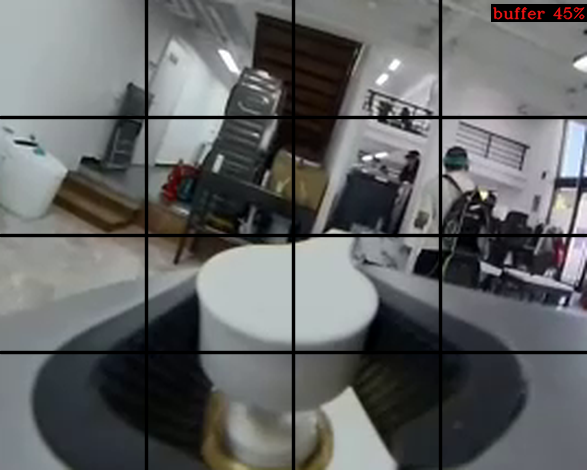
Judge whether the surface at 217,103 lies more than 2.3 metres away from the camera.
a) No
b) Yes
b)

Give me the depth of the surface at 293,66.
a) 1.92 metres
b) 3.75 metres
b)

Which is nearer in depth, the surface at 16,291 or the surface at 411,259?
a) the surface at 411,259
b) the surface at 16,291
b)

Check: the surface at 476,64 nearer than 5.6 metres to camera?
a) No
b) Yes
b)

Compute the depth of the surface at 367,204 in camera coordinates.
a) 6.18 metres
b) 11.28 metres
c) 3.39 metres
c)

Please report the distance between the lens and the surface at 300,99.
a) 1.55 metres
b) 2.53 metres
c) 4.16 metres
c)

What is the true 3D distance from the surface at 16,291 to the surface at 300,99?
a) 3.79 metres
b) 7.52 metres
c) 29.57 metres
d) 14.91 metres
a)

